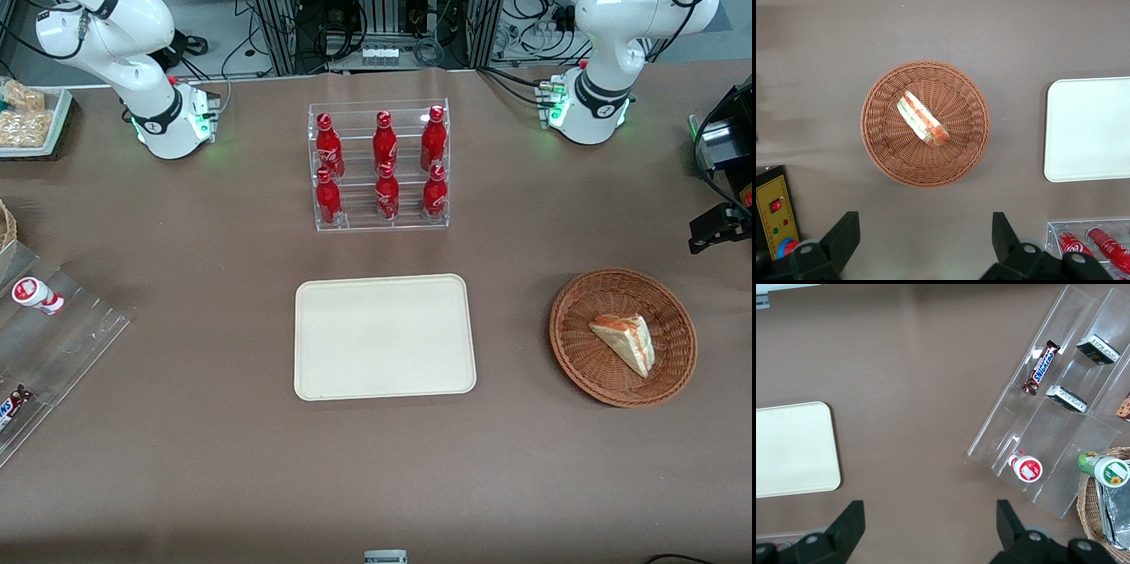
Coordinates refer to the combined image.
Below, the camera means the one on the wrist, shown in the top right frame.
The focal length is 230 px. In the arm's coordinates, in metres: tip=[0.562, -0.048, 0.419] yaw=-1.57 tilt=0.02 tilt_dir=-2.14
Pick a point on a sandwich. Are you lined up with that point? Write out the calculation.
Sandwich: at (923, 118)
Spot straight below the gripper: (935, 141)
Error right in the picture ≈ -0.023 m
Error up in the picture ≈ 0.048 m
Picture right, in the arm's axes = (cos(yaw), sin(yaw)) = (cos(-1.57), sin(-1.57)) = (0.001, -1.000)
Picture up, in the arm's axes = (-sin(yaw), cos(yaw)) = (1.000, 0.001)
Move = error right * picture right + error up * picture up = -0.023 * (0.001, -1.000) + 0.048 * (1.000, 0.001) = (0.048, 0.023) m
Target = tip + move = (0.562, -0.048) + (0.048, 0.023) = (0.610, -0.025) m
Distance to move = sqrt(0.048^2 + 0.023^2) = 0.053 m
Lined up (within 0.02 m)? 0.053 >= 0.02, so no
